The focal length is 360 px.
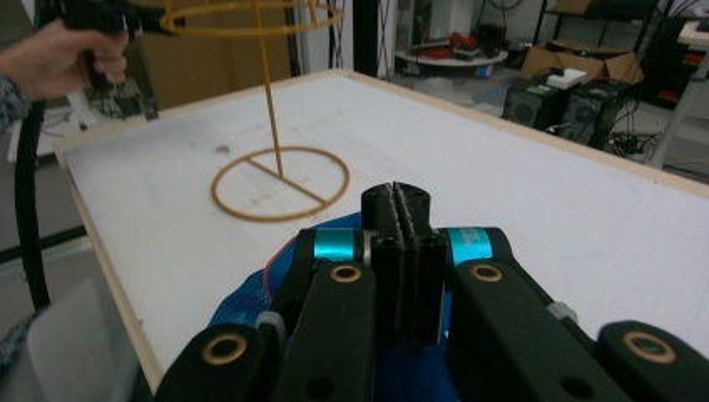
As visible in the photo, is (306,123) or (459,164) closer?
(459,164)

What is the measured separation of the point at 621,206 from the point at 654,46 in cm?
263.1

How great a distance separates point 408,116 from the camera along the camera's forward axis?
58.7cm

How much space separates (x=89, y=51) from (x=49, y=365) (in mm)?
356

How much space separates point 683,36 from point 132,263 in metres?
1.50

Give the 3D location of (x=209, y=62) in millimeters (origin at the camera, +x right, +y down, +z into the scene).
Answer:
(-739, -701, 1847)

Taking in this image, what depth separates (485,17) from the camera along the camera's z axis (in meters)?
3.26

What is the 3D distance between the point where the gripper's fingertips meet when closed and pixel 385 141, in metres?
0.41

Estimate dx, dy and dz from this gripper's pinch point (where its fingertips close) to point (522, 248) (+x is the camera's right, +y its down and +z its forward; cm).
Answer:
(14.4, 3.7, 21.7)

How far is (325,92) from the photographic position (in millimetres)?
686

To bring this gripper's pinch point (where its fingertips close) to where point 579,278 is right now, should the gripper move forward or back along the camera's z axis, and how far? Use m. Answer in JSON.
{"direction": "forward", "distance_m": 0.186}

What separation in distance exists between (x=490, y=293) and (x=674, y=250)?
1.228 feet

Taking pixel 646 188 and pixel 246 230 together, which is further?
pixel 646 188

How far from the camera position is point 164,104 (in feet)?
6.00

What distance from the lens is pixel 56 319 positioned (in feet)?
1.30

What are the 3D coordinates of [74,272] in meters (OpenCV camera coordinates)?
(-0.942, 0.242, 1.212)

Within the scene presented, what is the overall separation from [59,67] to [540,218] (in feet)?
1.84

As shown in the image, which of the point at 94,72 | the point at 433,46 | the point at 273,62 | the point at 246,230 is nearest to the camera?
the point at 246,230

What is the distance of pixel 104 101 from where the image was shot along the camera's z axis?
2054 millimetres

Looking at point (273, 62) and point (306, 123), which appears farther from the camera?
point (273, 62)

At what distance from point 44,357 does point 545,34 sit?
357.1 centimetres

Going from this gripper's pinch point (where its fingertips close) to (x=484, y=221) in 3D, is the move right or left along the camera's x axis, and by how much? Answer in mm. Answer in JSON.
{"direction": "right", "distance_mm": 120}

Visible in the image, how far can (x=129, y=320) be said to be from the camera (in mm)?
273

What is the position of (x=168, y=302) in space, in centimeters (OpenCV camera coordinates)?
(-14.7, 8.0, 28.4)

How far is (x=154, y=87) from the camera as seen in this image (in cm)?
178.7

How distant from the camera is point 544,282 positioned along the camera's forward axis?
0.975ft

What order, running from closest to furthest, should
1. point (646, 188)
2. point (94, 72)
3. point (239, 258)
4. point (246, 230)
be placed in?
1. point (239, 258)
2. point (246, 230)
3. point (646, 188)
4. point (94, 72)
